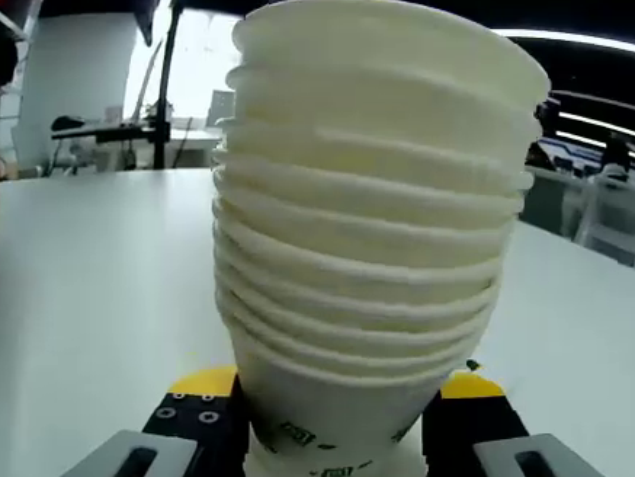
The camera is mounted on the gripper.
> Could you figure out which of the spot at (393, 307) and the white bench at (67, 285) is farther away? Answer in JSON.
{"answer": "white bench at (67, 285)"}
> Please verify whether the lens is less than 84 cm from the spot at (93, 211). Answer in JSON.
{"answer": true}
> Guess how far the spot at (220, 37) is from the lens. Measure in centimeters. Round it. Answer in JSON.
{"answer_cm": 382}
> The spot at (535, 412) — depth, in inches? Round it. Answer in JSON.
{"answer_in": 5}
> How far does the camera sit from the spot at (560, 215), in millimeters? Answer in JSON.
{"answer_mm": 1133}
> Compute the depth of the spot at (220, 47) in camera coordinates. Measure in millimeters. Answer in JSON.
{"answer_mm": 3906}
